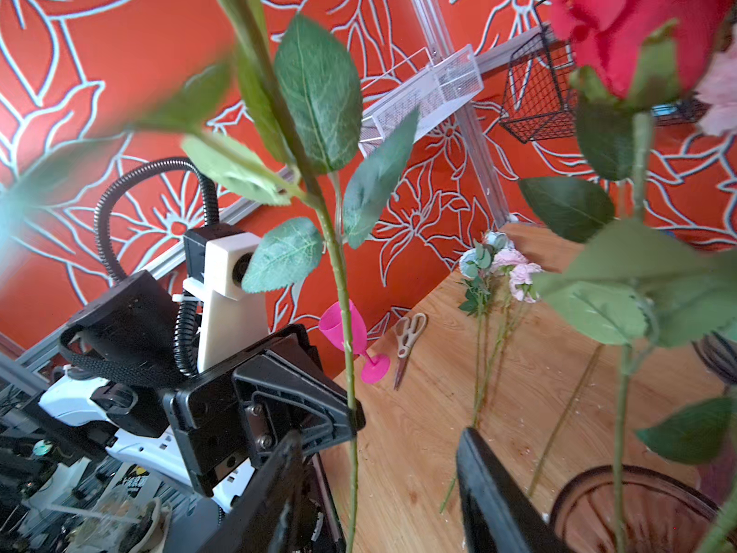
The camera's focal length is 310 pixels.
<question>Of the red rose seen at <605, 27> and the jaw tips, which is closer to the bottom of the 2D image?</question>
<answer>the jaw tips</answer>
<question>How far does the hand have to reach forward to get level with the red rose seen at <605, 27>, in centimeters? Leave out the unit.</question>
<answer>7.7</answer>
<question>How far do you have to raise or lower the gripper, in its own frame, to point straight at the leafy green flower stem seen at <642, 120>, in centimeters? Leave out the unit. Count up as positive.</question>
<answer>+8.2</answer>
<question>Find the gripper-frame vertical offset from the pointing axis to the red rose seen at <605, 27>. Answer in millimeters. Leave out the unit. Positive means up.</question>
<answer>+111</answer>
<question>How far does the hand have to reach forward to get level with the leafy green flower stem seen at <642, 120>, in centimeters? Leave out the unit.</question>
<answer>7.7</answer>
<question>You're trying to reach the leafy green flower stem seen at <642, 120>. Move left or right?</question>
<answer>right</answer>
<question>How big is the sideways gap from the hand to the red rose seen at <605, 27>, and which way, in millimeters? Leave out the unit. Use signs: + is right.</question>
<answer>+81</answer>
